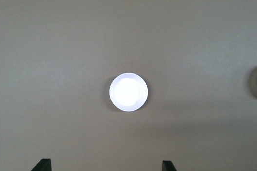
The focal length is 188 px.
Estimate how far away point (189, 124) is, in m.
0.64
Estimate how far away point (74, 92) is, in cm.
63.2
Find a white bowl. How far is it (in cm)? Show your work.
Location: (129, 92)
Opposite edges: (109, 92), (148, 92)
Size in the image = 148 - 109 = 39 px
True size ≈ 12.7 cm
Depth = focal length · true size / size in the image = 188 · 12.7 / 39 = 61.2 cm
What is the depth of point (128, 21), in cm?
61.7
